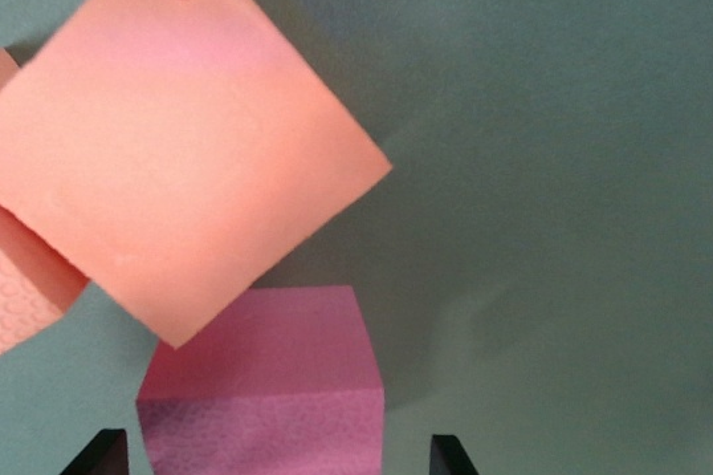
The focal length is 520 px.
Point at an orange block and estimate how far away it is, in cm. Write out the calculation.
Position in the image: (167, 143)
Edges: (56, 33), (292, 247)
Apparent size = √((292 - 56)² + (247 - 33)²) = 319 px
True size ≈ 5.7 cm
Depth = focal length × true size / apparent size = 520 × 5.7 / 319 = 9.3 cm
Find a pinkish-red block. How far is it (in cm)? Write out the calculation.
Position in the image: (261, 413)
Edges: (143, 434), (381, 421)
Apparent size = √((381 - 143)² + (434 - 421)²) = 238 px
True size ≈ 5.8 cm
Depth = focal length × true size / apparent size = 520 × 5.8 / 238 = 12.7 cm
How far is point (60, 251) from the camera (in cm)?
10.2
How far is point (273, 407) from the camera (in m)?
0.123
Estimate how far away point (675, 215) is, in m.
0.171
